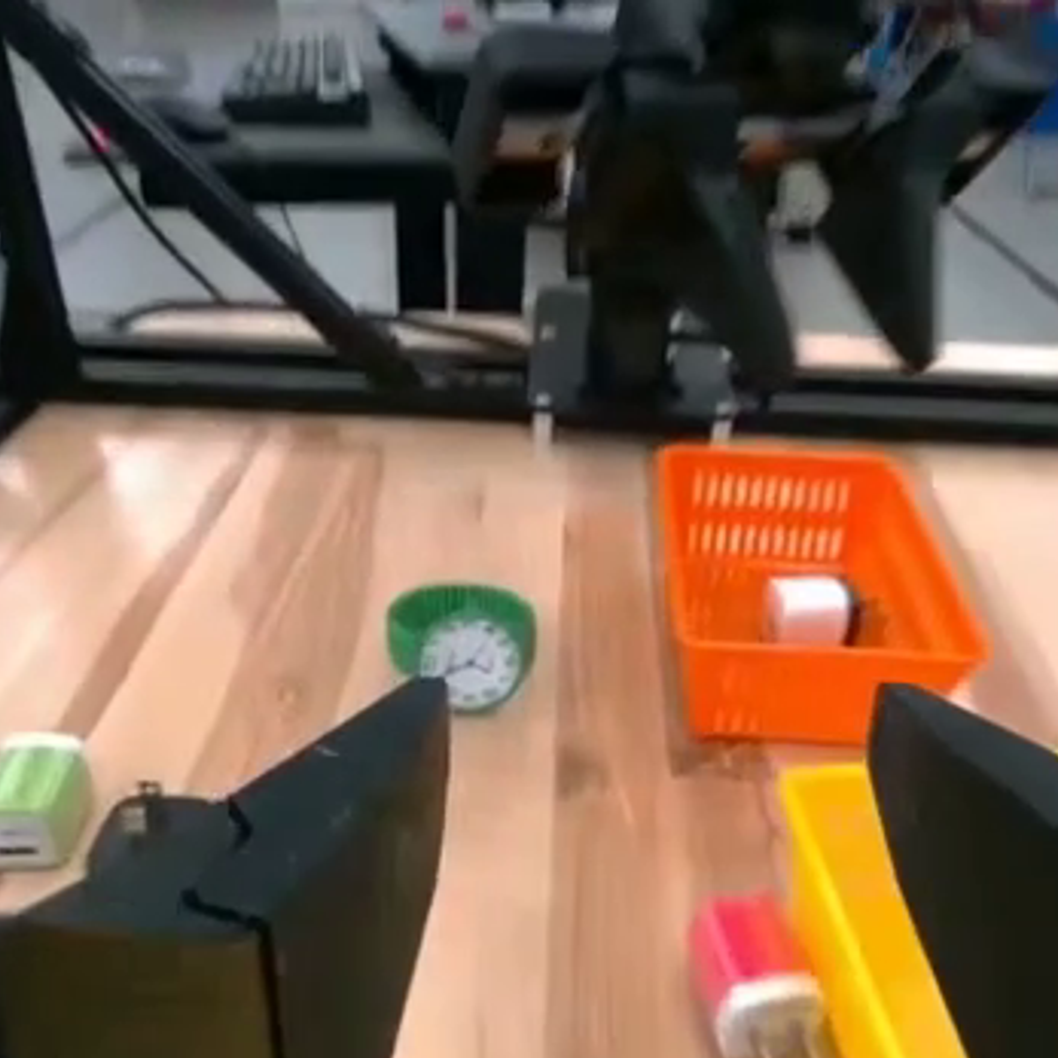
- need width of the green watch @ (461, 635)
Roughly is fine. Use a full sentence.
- The true width of the green watch @ (461, 635) is 58 mm.
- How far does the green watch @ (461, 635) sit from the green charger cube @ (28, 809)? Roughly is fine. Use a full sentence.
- A straight line from the green charger cube @ (28, 809) to the green watch @ (461, 635) would be 157 mm long.
